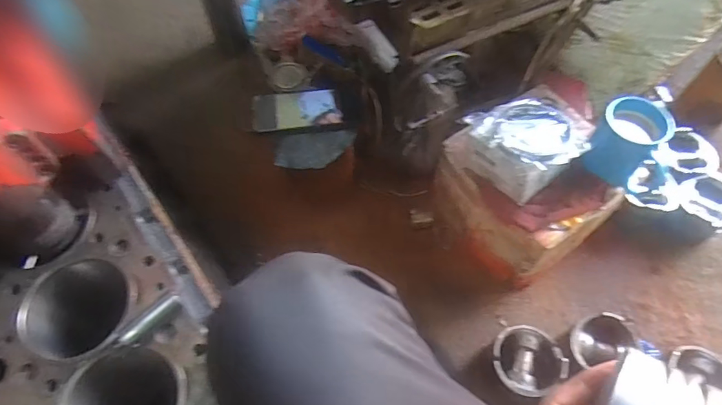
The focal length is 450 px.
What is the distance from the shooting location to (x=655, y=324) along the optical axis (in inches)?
28.42

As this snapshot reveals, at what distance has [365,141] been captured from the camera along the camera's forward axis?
77.4 cm

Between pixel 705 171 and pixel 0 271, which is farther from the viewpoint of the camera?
pixel 705 171

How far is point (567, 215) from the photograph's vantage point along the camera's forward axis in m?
0.613

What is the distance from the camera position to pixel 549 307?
733mm

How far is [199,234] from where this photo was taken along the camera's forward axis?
732mm

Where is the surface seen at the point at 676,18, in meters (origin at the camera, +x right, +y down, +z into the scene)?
(0.570, -0.333, 0.810)

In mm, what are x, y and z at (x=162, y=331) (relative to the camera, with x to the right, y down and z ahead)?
(-178, 115, 402)

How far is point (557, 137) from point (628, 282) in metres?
0.348

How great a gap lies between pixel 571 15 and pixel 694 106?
43.9 centimetres

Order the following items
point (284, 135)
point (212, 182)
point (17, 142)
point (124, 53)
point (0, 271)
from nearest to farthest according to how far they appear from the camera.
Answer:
point (17, 142) → point (0, 271) → point (284, 135) → point (212, 182) → point (124, 53)

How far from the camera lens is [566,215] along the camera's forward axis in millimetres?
612

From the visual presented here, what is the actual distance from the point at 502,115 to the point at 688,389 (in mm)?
472

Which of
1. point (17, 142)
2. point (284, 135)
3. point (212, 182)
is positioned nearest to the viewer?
point (17, 142)

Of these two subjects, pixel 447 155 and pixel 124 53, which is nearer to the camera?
pixel 447 155

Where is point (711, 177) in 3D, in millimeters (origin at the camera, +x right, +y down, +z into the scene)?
(607, -43, 776)

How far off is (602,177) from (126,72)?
942 millimetres

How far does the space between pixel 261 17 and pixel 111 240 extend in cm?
78.0

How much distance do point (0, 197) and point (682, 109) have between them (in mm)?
1092

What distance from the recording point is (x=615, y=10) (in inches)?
32.28

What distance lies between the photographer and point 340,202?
0.826 metres

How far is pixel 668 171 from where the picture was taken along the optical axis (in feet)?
2.548

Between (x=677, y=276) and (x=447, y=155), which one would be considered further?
(x=677, y=276)
